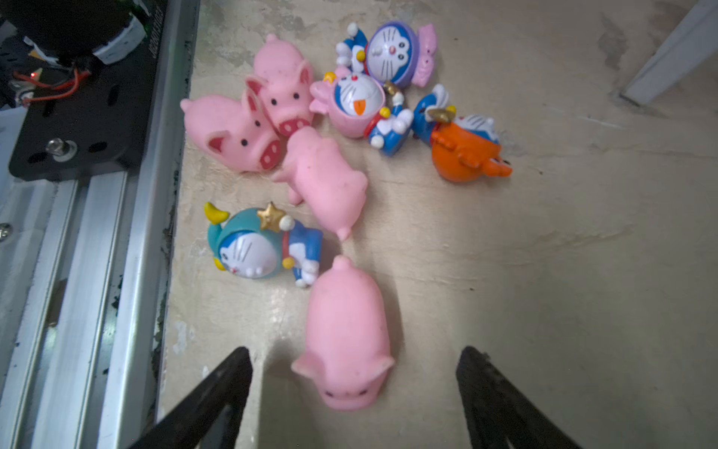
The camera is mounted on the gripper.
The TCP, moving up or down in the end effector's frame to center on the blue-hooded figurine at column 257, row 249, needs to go 3cm up.
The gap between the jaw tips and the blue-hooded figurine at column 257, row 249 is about 5cm.
